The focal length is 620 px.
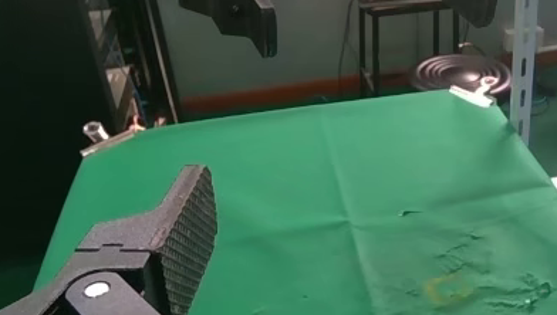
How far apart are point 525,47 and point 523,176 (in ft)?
0.570

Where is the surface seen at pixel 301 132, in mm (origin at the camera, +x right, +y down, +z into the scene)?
(36, -34, 862)

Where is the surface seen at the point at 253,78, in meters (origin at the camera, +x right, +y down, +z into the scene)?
(-0.089, -0.317, 2.534)

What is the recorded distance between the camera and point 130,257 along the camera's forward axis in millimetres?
117

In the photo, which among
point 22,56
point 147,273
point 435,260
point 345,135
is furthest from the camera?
point 22,56

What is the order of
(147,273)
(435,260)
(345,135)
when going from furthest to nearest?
(345,135) > (435,260) > (147,273)

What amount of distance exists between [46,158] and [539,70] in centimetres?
207.3

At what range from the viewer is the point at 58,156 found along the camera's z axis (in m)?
1.826

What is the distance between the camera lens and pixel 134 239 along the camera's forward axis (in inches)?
4.85

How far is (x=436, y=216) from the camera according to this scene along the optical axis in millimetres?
677

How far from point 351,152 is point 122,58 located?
1.653 metres

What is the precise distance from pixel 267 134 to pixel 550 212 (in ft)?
1.283

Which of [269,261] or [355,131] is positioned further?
[355,131]

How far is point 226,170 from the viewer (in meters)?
0.808

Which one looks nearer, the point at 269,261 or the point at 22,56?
the point at 269,261

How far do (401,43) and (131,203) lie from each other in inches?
74.00

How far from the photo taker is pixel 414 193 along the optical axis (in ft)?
2.354

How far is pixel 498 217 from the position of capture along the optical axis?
0.662 metres

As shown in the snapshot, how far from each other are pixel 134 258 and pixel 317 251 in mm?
553

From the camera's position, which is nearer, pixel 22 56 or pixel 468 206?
pixel 468 206

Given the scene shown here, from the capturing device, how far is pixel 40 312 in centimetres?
10.4

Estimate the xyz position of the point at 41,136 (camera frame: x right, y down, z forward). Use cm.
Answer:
(-62.7, -5.6, 179.0)

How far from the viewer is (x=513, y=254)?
61.3 centimetres
